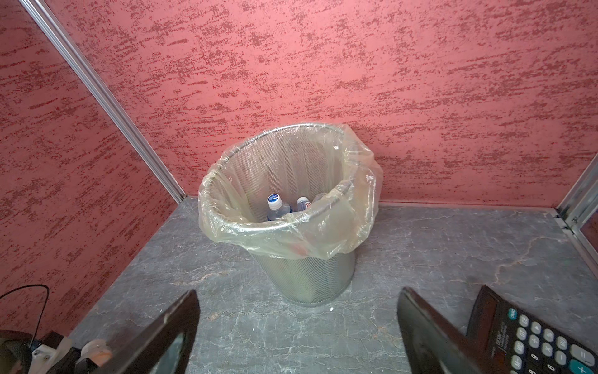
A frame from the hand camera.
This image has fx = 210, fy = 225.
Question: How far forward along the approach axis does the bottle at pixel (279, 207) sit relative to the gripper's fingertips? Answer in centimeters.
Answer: 32.9

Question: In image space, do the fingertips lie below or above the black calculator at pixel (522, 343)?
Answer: above

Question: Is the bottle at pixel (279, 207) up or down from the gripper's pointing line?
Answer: down

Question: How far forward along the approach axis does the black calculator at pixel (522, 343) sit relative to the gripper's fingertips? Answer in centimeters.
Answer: 11.4

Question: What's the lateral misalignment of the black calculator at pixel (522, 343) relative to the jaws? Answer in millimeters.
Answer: right 343

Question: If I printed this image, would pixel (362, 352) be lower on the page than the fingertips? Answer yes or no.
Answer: yes

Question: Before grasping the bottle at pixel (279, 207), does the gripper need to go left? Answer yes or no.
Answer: yes

